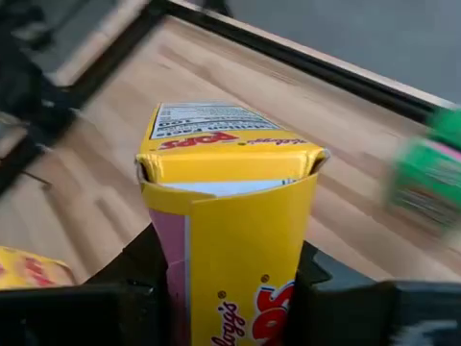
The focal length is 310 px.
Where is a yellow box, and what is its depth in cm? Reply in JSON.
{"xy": [232, 216], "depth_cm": 5.6}
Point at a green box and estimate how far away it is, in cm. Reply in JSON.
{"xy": [439, 178], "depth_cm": 26.5}
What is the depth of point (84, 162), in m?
0.640
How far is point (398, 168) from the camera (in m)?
0.291
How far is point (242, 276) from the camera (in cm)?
6.0
